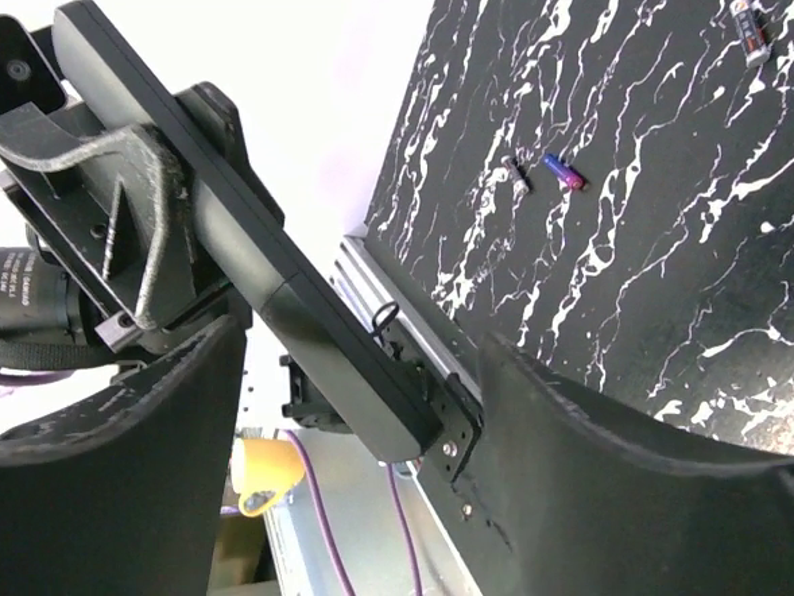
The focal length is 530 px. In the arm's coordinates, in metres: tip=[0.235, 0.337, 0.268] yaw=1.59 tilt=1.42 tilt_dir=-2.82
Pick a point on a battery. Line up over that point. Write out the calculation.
Battery: at (756, 49)
Spot straight below the gripper: (361, 346)
Gap right in the image ≈ 0.024 m
Gap up in the image ≈ 0.188 m
Image right, in the arm's axes = (cos(yaw), sin(yaw)) = (cos(1.59), sin(1.59)) = (-0.019, 1.000)
Image up, in the arm's axes = (-sin(yaw), cos(yaw)) = (-1.000, -0.019)
Move = gap right · image right + gap up · image up = 0.024 · (-0.019, 1.000) + 0.188 · (-1.000, -0.019) = (-0.188, 0.020) m
Goal = tip + move = (0.235, 0.337) + (-0.188, 0.020) = (0.047, 0.357) m
Length of the move = √((-0.188)² + 0.020²) = 0.189 m
Lined up before the move (within 0.02 m)? 0.189 ≥ 0.02, so no
